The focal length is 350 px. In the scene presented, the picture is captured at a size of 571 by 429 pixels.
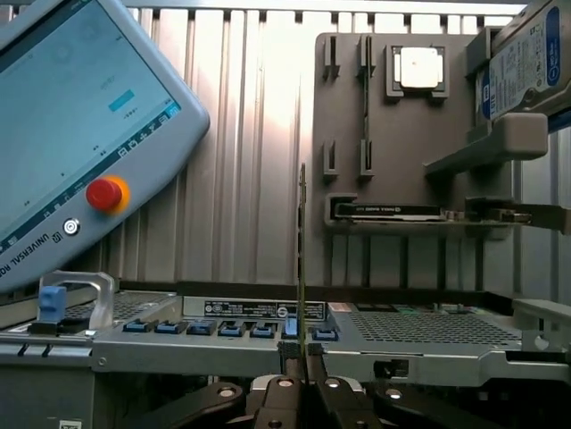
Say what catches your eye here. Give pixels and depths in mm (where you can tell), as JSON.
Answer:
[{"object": "ram", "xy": [302, 251]}, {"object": "tray", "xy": [348, 133], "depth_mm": 368}, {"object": "dark card", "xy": [393, 211], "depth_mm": 291}]

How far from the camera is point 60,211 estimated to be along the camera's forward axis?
341 mm

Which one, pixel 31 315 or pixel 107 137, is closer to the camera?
pixel 31 315

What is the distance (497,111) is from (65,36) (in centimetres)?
42.7

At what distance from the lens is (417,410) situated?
9.0 centimetres

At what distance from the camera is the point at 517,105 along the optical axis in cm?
29.3

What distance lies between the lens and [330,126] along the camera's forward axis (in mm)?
369

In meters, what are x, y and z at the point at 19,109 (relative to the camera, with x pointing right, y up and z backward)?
(-0.271, 0.111, -0.354)

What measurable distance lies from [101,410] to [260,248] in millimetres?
199

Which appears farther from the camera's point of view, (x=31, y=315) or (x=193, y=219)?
(x=193, y=219)

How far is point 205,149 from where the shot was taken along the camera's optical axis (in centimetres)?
37.9

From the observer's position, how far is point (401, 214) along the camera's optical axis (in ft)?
0.953

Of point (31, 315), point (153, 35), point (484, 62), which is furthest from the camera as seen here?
point (153, 35)

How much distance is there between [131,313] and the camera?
0.900 ft

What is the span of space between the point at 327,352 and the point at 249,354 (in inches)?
1.77

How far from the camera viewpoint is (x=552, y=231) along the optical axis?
370 mm

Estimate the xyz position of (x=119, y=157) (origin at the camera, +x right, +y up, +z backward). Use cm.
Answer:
(-16.4, 6.0, -34.5)

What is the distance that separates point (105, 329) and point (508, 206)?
0.343 m
